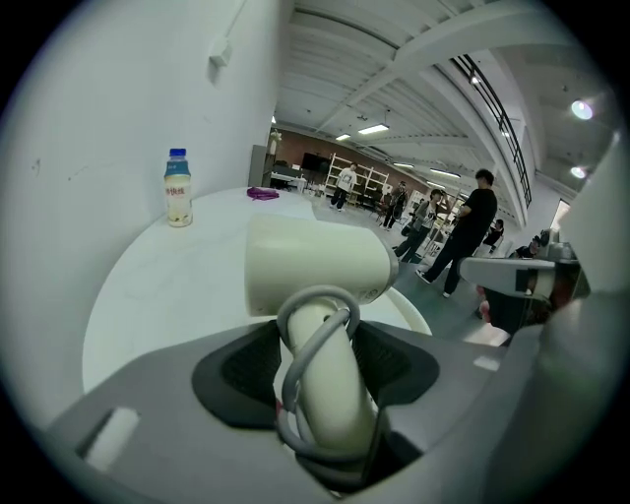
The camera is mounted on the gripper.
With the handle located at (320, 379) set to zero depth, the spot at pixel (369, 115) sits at 269.5 centimeters.
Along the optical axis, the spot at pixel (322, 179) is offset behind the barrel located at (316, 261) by 604.2 centimeters.
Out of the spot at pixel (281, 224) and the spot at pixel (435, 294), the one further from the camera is the spot at pixel (435, 294).
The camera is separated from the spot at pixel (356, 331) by 8.4 centimeters.
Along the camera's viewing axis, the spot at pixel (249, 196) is 66.8 centimeters out.
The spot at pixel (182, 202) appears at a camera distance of 29.0 centimeters.
